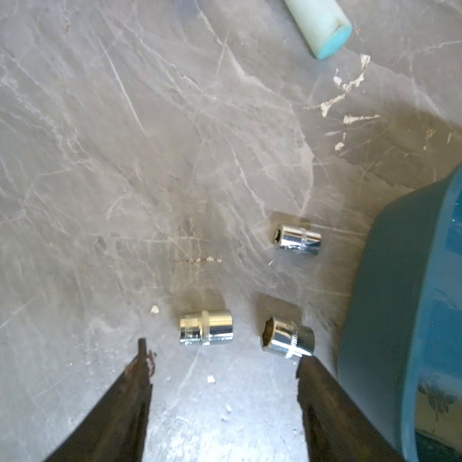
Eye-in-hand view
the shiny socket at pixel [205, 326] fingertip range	5 centimeters
